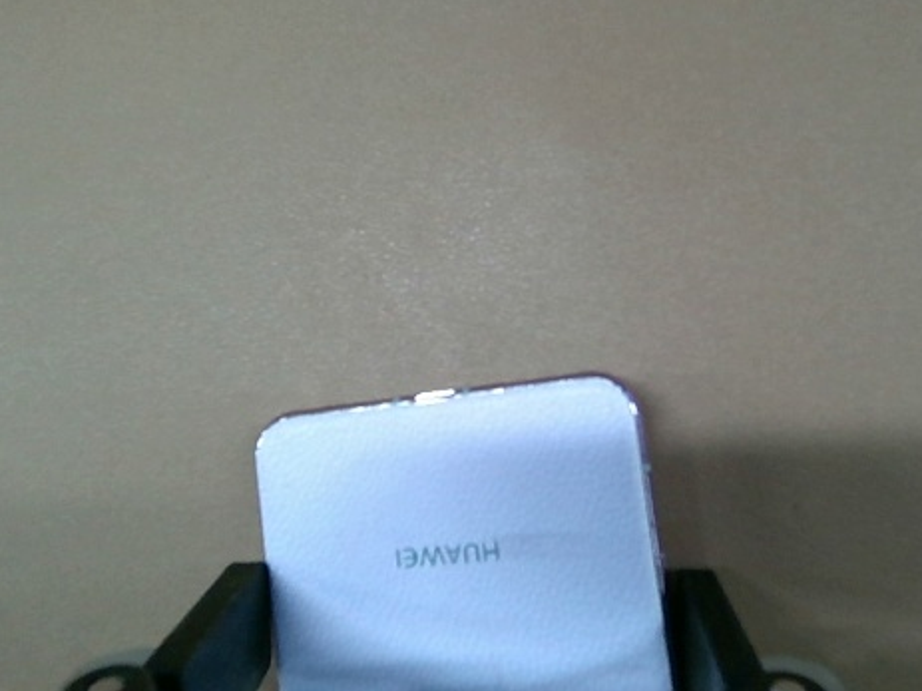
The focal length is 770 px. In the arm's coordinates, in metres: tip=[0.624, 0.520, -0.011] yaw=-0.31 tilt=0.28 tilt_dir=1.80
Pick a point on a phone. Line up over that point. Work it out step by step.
Phone: at (461, 544)
Where the gripper would land: (479, 594)
Gap right in the picture ≈ 0.002 m
Gap up in the picture ≈ 0.014 m
Picture right, in the arm's axes = (cos(yaw), sin(yaw)) = (cos(-0.31), sin(-0.31)) = (0.952, -0.305)
Picture up, in the arm's axes = (-sin(yaw), cos(yaw)) = (0.305, 0.952)
Move = gap right · picture right + gap up · picture up = 0.002 · (0.952, -0.305) + 0.014 · (0.305, 0.952) = (0.006, 0.013) m
New position = tip + move = (0.624, 0.520) + (0.006, 0.013) = (0.630, 0.533) m
Length of the move = √(0.006² + 0.013²) = 0.014 m
Already lined up (within 0.02 m)? 0.014 < 0.02, so yes
